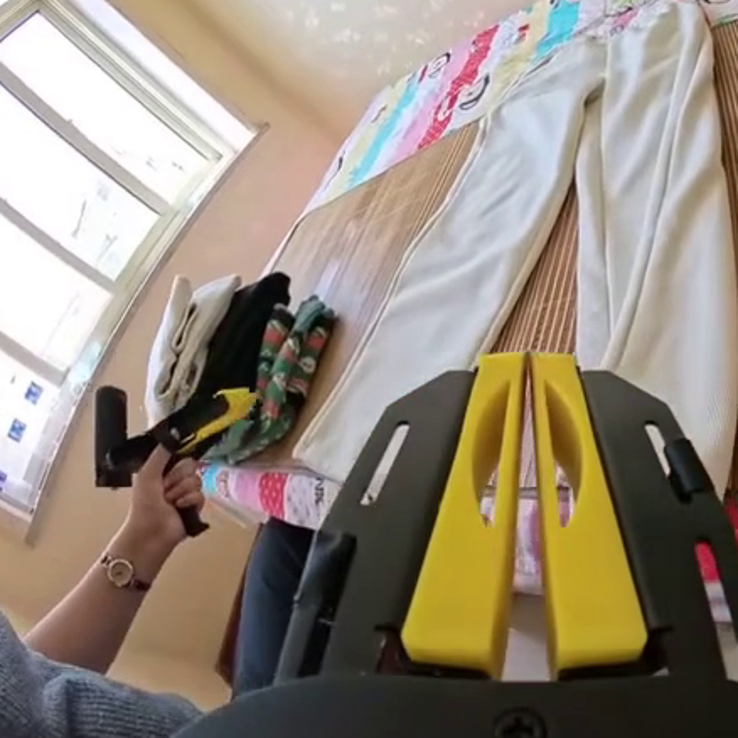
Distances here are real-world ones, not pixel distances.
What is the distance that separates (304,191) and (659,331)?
2.055 meters

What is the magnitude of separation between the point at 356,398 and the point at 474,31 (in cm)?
158.7

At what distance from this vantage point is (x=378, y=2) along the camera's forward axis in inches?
61.52

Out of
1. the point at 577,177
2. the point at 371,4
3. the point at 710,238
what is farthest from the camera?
the point at 371,4

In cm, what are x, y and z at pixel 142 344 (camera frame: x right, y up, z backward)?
(-85.5, 8.8, -173.6)

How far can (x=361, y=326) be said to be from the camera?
82.2 cm

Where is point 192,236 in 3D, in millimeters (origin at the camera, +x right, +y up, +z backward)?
(-729, 514, -1873)

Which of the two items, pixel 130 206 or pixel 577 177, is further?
pixel 130 206

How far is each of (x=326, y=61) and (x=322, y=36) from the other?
0.427 feet

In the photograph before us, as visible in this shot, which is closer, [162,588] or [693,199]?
[693,199]

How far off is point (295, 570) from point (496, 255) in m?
0.516

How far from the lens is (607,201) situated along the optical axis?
1.636 ft

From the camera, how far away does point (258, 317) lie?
91.5 cm

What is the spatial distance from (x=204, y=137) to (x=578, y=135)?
2.026 metres

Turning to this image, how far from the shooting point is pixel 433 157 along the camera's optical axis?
1023 mm

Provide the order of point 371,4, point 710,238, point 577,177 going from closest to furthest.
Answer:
point 710,238, point 577,177, point 371,4

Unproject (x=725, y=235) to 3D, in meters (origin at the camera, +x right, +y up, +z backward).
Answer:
(0.323, 0.131, -0.344)

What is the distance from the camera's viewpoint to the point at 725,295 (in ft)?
1.043

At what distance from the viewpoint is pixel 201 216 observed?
1.902m

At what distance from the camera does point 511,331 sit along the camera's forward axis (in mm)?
520

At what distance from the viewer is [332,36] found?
179.0 cm

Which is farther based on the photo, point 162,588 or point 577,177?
point 162,588

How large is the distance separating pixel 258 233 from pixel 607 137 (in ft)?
5.537
